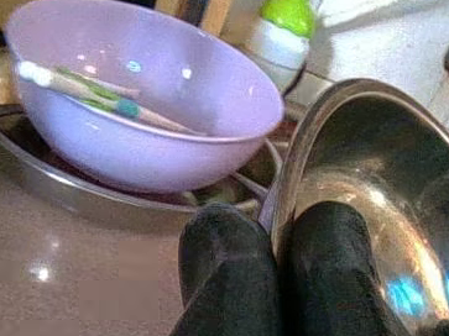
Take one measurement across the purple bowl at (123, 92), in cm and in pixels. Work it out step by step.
Actual size ~ 12.8 cm
Edge pixels: (5, 36), (253, 155)
Size in pixels = sqrt((253 - 5)**2 + (155 - 36)**2) = 275 px
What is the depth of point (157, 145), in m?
0.21
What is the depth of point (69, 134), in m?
0.22
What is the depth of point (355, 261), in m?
0.08
